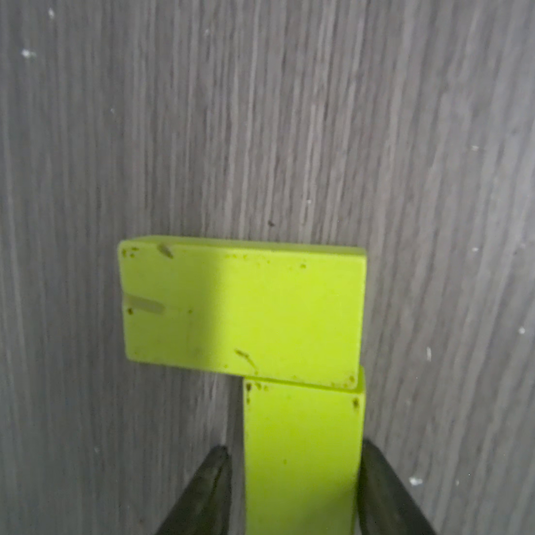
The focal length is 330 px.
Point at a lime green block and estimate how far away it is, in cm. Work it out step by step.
Pixel: (255, 309)
Opposite edges: (123, 302), (361, 319)
Span in pixels = √((361 − 123)² + (319 − 302)²) = 239 px
Actual span ≈ 5.8 cm
Depth = focal length × actual span / span in pixels = 330 × 5.8 / 239 = 8.0 cm
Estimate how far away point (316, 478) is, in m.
0.08
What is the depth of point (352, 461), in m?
0.08
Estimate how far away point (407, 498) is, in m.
0.07
